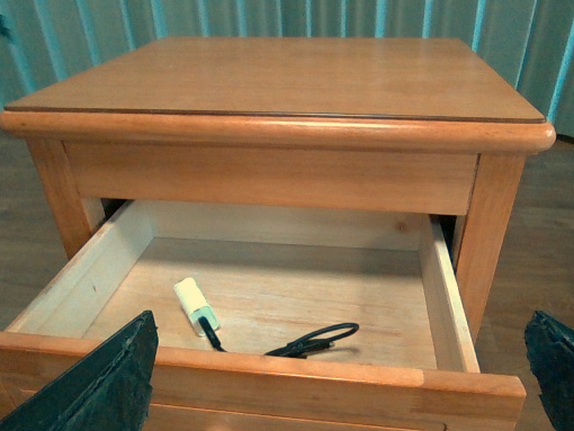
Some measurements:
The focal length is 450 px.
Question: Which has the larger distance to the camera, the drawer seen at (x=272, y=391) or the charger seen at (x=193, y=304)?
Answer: charger

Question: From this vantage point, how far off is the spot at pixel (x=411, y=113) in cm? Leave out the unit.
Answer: 37.4

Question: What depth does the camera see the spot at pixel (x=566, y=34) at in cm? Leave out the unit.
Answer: 145.0

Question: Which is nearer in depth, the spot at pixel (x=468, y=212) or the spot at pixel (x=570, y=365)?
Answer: spot at pixel (x=570, y=365)

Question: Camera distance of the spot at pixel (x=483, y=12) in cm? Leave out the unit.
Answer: 145.3

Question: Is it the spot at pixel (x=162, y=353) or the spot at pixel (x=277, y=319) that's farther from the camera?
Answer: spot at pixel (x=277, y=319)

